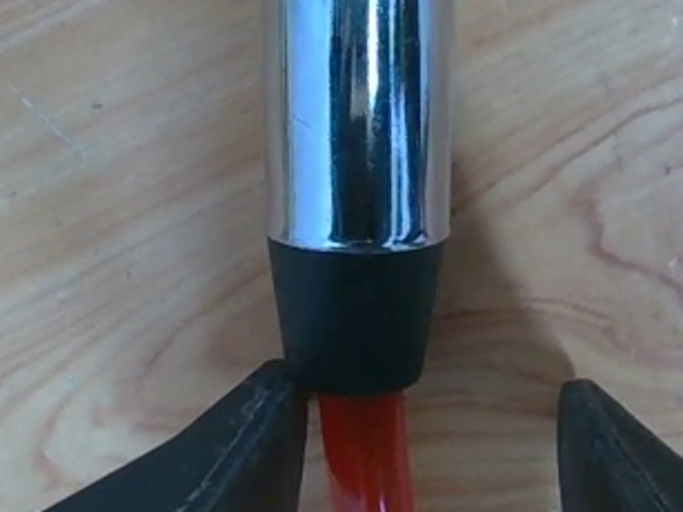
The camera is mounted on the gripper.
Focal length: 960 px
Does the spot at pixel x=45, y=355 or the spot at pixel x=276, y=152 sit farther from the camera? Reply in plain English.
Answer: It would be the spot at pixel x=45, y=355.
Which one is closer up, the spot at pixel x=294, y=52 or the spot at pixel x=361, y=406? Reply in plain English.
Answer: I'd say the spot at pixel x=294, y=52.
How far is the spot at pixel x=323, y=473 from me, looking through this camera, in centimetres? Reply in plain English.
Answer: The depth is 15.8 centimeters.
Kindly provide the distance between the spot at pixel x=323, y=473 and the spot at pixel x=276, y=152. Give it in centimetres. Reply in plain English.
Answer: roughly 5.7 centimeters
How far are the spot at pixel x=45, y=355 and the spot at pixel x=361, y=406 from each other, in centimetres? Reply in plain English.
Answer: Looks like 5.2 centimeters.
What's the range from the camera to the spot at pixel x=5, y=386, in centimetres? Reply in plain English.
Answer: 15.9 centimeters or so.
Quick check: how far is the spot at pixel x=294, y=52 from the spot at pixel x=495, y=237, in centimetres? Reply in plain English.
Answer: 4.2 centimeters
